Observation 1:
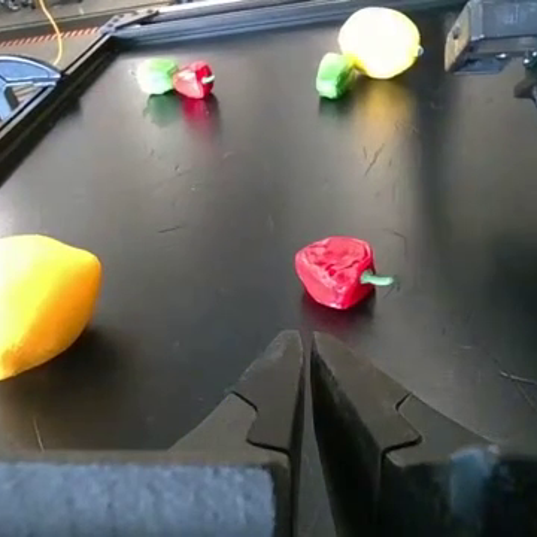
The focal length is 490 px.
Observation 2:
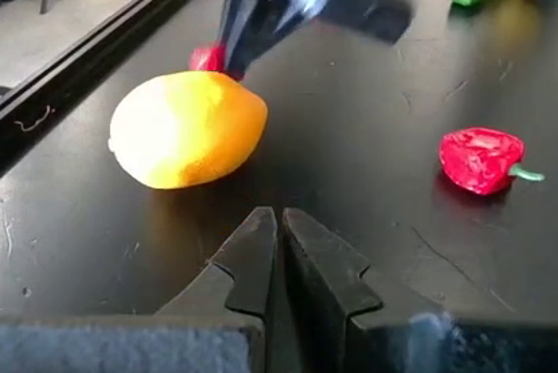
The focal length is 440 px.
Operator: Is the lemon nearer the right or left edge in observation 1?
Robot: left
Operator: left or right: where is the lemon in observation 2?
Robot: left
